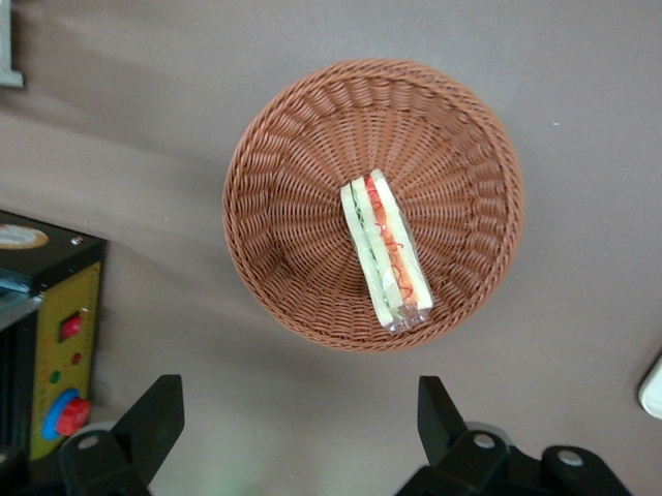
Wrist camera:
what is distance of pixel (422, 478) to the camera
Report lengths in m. It's 0.084 metres away.
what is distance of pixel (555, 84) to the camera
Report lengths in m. It's 0.396 metres away.
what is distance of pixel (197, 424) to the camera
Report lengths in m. It's 0.547 metres away.
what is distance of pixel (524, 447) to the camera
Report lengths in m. It's 0.538 metres away.
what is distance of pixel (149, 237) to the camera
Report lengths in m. It's 0.464 metres away.
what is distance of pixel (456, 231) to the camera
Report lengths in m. It's 0.440 metres away.
